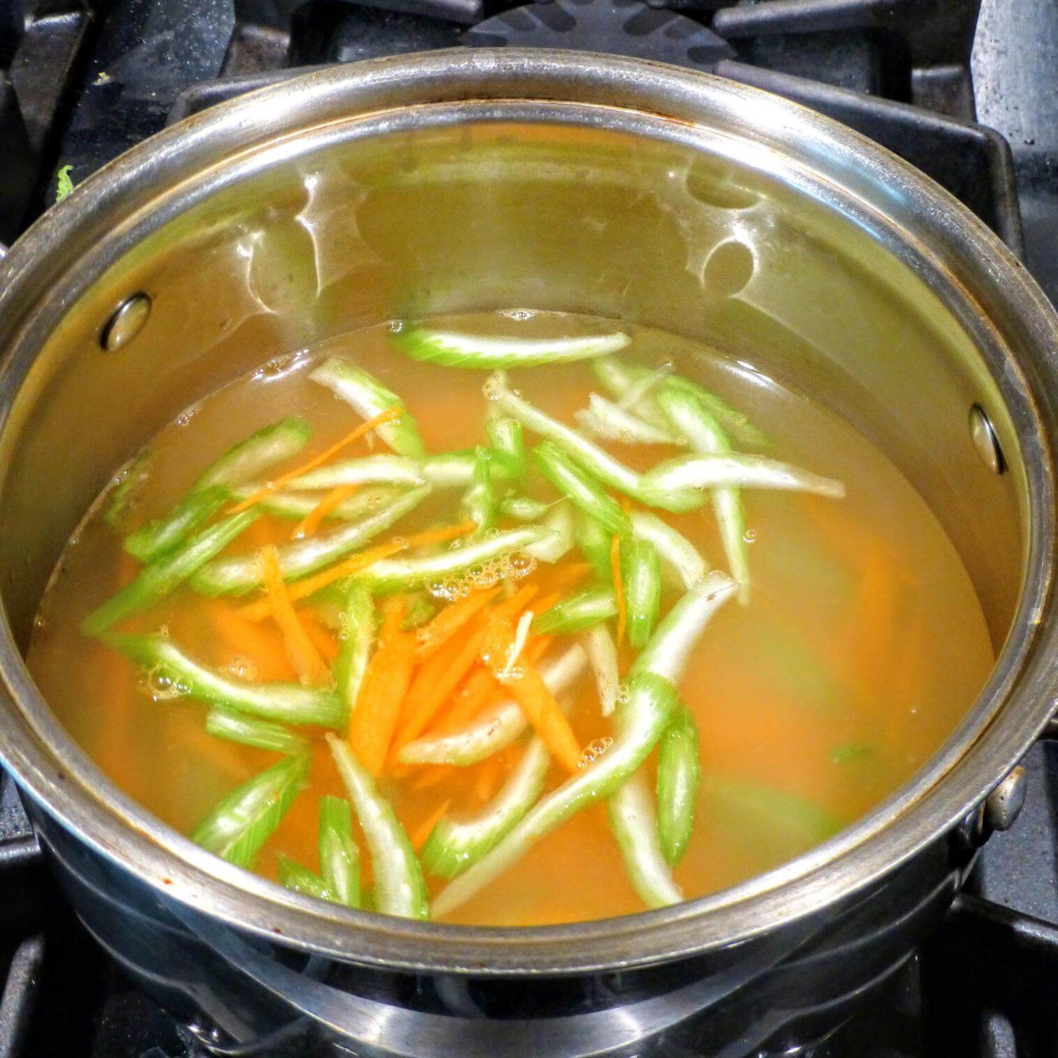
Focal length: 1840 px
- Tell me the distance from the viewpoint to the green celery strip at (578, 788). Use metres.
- 0.377 metres.
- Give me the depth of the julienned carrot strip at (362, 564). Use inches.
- 16.1 inches.
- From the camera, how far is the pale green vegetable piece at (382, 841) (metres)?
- 0.367 metres.
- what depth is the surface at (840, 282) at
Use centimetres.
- 41.7 centimetres.
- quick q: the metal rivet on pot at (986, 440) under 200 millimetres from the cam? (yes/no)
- No.
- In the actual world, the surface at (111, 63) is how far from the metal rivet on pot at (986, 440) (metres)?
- 0.276 metres.
